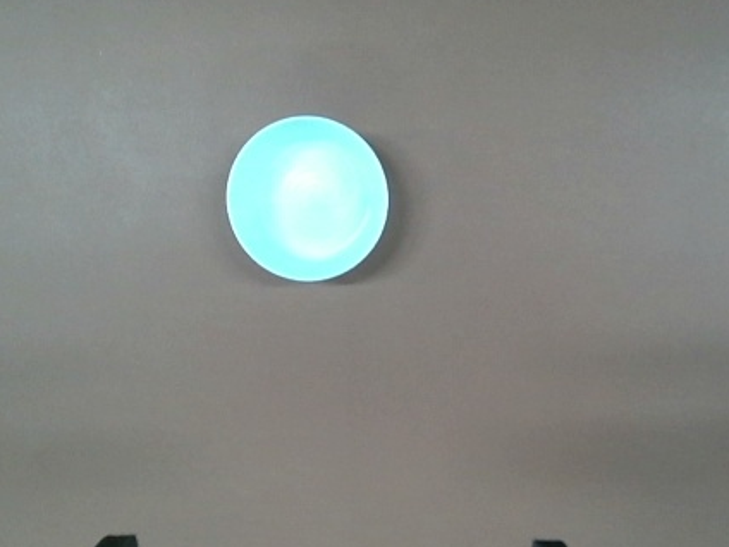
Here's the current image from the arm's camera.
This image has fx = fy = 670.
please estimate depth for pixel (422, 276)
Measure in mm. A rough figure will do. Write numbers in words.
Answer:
Five hundred thirty-three millimetres
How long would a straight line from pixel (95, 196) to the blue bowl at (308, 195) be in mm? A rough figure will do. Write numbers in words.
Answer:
One hundred seventy-seven millimetres
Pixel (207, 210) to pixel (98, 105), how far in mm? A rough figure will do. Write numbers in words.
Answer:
One hundred twenty millimetres
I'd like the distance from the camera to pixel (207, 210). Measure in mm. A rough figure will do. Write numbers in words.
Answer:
Five hundred forty-five millimetres
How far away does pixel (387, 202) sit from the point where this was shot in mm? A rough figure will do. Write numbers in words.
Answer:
Five hundred one millimetres
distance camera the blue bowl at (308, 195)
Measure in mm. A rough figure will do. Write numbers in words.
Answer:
Five hundred twenty-nine millimetres
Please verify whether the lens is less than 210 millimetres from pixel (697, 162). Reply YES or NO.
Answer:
NO
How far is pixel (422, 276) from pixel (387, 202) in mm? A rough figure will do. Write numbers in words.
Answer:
Seventy millimetres
